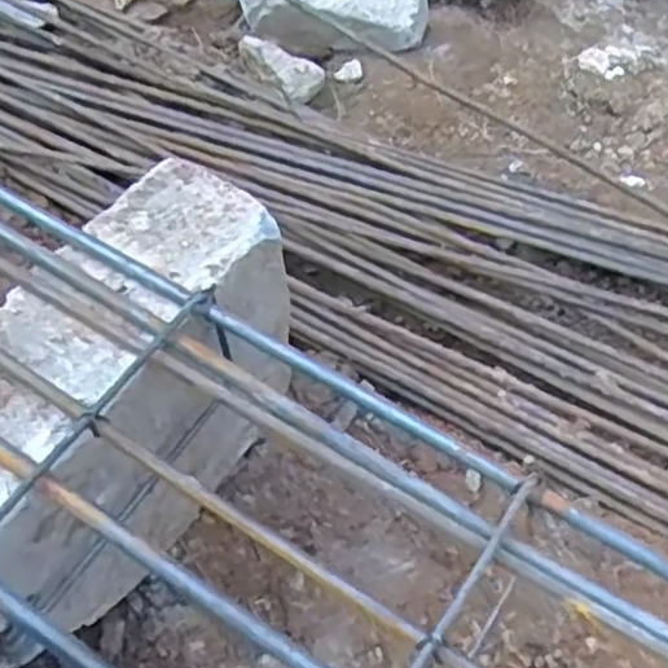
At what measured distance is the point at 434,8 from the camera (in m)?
1.05

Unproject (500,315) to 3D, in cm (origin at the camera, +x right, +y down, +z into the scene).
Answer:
(13.9, -1.6, 73.3)

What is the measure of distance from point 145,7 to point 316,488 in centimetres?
62.0

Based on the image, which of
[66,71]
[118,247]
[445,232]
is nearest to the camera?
[118,247]

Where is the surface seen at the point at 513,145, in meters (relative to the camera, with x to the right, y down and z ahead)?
(0.191, -0.201, 0.925)

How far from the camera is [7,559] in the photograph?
44.4 cm

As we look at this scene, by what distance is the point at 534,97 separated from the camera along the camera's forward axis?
0.98 m

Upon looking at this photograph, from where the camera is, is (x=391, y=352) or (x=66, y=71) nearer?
(x=391, y=352)

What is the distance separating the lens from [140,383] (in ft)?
1.61

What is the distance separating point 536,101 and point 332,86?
23.4 cm

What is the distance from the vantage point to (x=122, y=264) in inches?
20.54

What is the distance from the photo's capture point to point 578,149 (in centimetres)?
95.4

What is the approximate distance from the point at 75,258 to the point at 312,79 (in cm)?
47.7

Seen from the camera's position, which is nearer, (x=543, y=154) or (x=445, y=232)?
(x=445, y=232)

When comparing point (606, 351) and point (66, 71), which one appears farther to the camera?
point (66, 71)

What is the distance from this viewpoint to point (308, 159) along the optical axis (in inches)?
31.86

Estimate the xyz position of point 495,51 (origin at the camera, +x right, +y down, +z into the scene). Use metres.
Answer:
(0.189, -0.332, 1.014)

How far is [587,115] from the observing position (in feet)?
3.23

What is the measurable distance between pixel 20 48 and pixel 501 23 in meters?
0.55

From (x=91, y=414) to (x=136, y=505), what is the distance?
10.8 cm

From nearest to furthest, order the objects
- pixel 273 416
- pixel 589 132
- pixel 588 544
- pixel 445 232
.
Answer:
pixel 273 416 → pixel 588 544 → pixel 445 232 → pixel 589 132

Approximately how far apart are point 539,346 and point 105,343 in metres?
0.36

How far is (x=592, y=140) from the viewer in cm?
96.5
